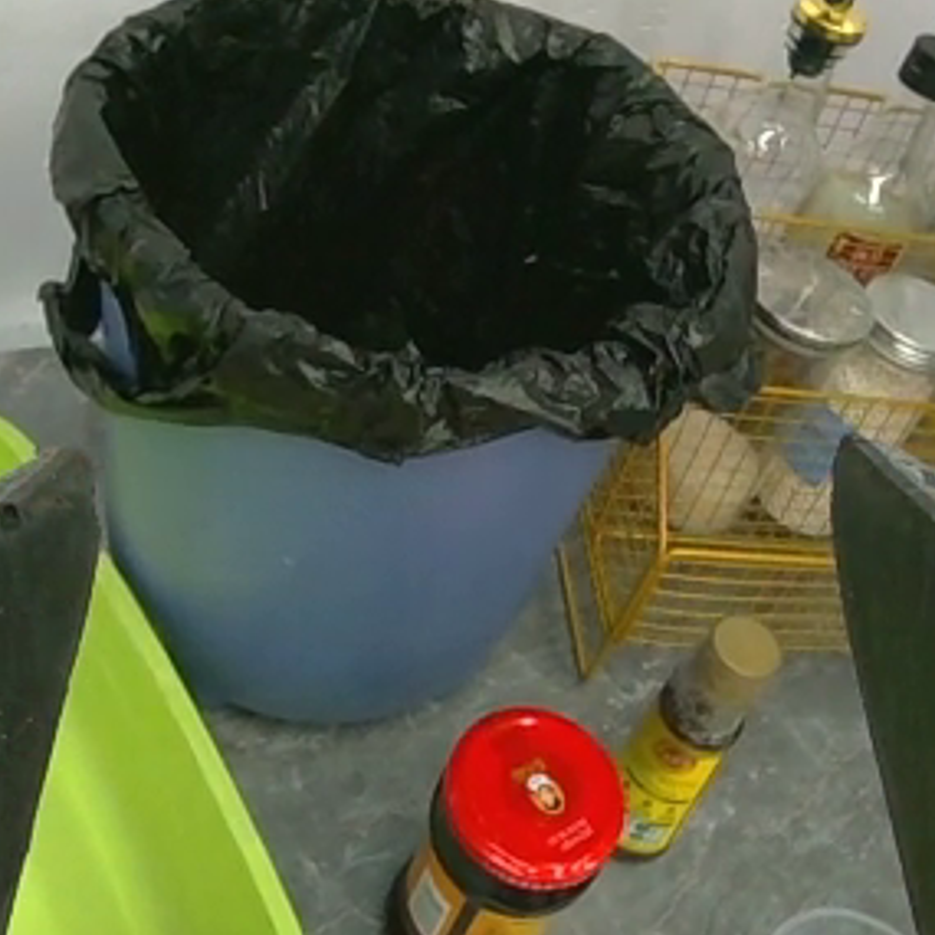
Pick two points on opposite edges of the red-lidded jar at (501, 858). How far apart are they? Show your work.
True size ≈ 5.7 cm
Endpoints: (430, 826), (579, 893)
Size in the image = sqrt((579 - 430)^2 + (893 - 826)^2) = 163 px
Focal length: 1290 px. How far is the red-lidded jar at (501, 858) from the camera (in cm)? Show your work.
Depth = focal length * true size / size in the image = 1290 * 5.7 / 163 = 45.1 cm
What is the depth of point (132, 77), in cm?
48.1
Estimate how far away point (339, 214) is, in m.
0.611
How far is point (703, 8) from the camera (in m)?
0.826
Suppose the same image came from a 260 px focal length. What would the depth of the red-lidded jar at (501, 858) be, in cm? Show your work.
Depth = focal length * true size / size in the image = 260 * 5.7 / 163 = 9.1 cm
